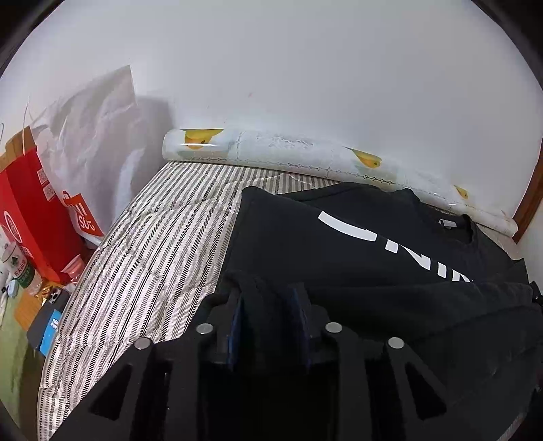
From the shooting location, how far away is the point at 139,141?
0.250 meters

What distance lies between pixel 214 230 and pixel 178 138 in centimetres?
17.0

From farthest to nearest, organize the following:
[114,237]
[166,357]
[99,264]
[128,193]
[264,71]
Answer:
1. [128,193]
2. [264,71]
3. [114,237]
4. [99,264]
5. [166,357]

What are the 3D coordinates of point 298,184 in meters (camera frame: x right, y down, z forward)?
(0.037, -0.061, 0.259)

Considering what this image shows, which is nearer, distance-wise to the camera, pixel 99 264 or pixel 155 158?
pixel 99 264

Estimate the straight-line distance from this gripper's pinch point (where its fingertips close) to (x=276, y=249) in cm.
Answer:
2.9

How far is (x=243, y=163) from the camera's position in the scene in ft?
0.884

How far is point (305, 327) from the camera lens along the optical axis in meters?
0.075

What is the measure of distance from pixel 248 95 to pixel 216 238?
0.224 m

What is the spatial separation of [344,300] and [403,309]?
5.2 centimetres

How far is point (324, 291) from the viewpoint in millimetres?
130

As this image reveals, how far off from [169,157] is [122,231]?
0.469 ft

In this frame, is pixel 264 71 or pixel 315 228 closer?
pixel 315 228

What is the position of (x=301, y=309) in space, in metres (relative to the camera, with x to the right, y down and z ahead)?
(0.014, 0.034, 0.087)

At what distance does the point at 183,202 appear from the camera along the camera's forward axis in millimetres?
209

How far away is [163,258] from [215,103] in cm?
24.5

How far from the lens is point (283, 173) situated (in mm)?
274

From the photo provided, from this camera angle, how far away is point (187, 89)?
0.824 feet

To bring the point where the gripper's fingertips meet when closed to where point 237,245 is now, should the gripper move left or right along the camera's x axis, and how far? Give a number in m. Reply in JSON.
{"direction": "left", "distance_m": 0.023}

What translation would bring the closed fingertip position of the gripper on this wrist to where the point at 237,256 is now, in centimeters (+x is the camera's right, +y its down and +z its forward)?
(-2.2, -1.8, 1.4)

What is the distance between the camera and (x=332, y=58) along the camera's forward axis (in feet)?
0.697

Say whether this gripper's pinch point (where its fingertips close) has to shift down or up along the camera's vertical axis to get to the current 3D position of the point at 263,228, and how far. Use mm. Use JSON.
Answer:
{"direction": "up", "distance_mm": 38}

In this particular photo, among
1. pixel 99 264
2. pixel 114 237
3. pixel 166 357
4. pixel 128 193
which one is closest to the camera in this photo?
pixel 166 357

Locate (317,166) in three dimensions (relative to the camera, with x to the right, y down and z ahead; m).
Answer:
(0.065, -0.088, 0.265)

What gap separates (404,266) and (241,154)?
0.232 meters

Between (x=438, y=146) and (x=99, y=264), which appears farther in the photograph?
(x=438, y=146)

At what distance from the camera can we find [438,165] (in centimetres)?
29.2
